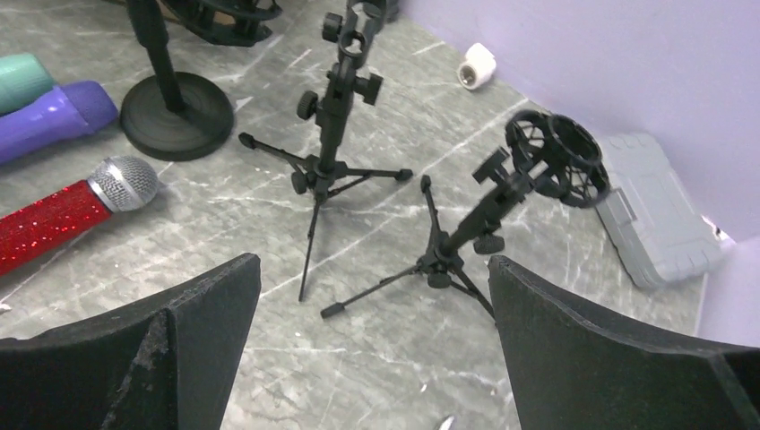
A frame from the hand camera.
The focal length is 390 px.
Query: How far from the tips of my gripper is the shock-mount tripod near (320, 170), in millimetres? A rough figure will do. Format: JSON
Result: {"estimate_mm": 218}
